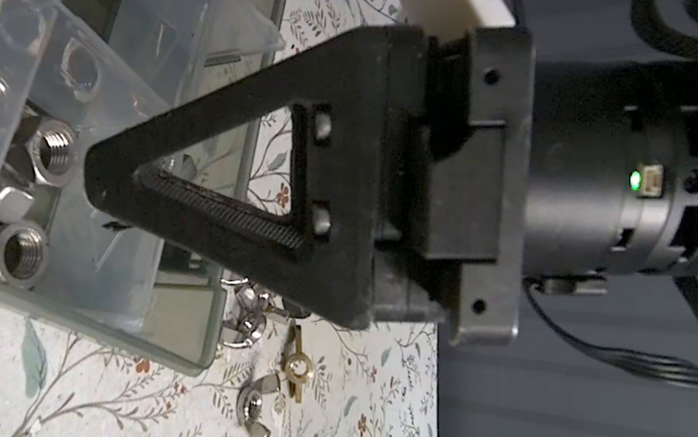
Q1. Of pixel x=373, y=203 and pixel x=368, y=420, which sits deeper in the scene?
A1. pixel x=368, y=420

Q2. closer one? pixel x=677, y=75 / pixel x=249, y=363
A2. pixel x=677, y=75

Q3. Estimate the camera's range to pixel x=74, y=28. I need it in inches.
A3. approximately 6.5 in

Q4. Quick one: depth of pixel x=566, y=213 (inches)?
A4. approximately 6.6 in

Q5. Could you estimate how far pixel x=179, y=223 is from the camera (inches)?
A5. approximately 6.0 in

